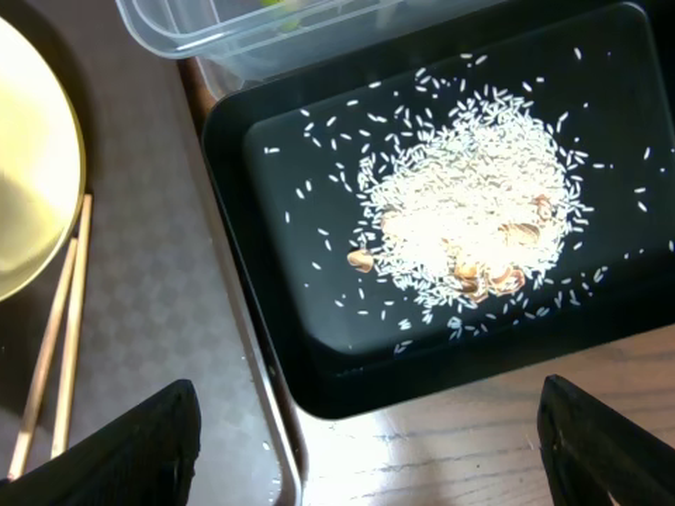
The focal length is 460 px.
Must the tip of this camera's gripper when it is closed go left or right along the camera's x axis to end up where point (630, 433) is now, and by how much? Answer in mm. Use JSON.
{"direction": "right", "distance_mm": 40}

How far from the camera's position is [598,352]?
0.284m

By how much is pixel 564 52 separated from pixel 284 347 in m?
0.239

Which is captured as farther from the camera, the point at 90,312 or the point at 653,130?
the point at 90,312

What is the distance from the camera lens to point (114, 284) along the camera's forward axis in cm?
29.8

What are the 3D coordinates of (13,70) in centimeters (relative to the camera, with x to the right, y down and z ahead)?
(-19.3, -10.9, 27.9)

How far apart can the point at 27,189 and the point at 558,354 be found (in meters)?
0.335

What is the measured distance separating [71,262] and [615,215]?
0.340 metres

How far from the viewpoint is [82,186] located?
0.924 ft

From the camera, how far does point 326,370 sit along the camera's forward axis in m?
0.296

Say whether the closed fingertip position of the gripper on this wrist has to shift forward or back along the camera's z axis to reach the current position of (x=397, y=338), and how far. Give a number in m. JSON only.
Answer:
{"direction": "forward", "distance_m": 0.195}

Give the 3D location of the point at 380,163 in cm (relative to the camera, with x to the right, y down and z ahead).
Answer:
(2.6, -5.4, 27.4)

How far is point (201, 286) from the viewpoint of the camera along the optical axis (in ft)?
0.963

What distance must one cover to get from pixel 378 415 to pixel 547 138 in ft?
0.670

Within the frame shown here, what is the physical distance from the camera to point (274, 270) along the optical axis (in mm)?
286

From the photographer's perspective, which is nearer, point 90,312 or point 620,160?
point 620,160

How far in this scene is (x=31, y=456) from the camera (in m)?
0.320

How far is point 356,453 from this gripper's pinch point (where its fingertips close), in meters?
0.234

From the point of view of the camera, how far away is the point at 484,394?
0.294 metres

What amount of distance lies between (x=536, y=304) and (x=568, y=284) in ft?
0.076

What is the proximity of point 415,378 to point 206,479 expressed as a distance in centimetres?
16.1

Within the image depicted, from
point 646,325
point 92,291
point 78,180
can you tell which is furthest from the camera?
point 92,291

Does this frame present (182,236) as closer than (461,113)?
No

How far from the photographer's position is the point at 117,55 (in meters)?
0.277

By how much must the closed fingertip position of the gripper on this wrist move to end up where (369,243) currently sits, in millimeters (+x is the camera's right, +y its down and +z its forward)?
(15, -40, 187)

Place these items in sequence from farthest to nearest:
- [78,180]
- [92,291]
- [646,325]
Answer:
[92,291]
[78,180]
[646,325]

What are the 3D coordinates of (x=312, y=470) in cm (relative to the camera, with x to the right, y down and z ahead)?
(-1.6, 14.7, 31.0)
